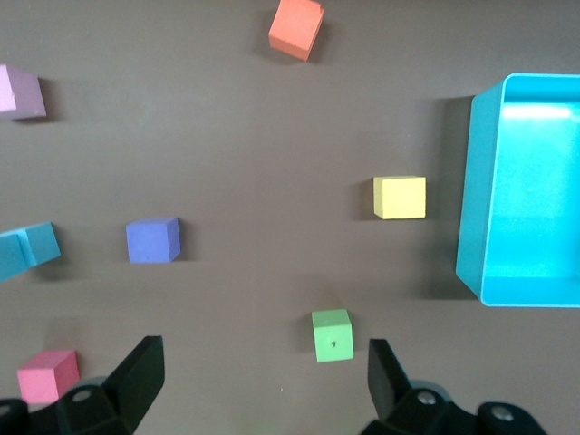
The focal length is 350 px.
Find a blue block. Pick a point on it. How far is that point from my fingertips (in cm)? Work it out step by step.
Where the fingertips would meet: pixel (269, 346), depth: about 16.4 cm
Blue block: pixel (154, 242), depth: about 52.7 cm
Forward = object depth - fingertip depth = 52.7 - 16.4 = 36.3 cm
Right of the fingertips: about -19.7 cm
Down from the fingertips: about -2.4 cm
Straight-line distance = sqrt(forward^2 + right^2 + down^2) = sqrt(36.3^2 + (-19.7)^2 + (-2.4)^2) = 41.4 cm
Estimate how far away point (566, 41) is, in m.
0.542
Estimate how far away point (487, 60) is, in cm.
54.5
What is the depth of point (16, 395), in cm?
63.8
